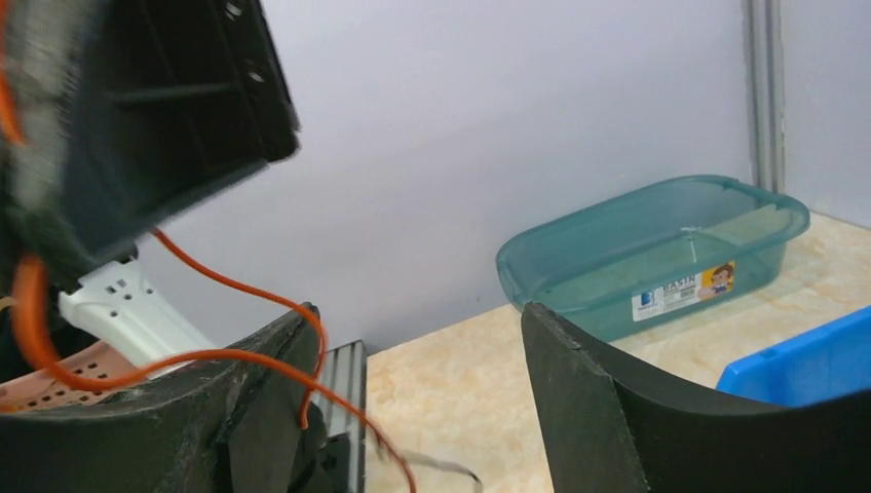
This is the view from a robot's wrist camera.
In this picture, the blue bin at (808, 370) is left of the gripper or right? Answer: right
What is the depth value of the blue bin at (808, 370)? Answer: 332 mm
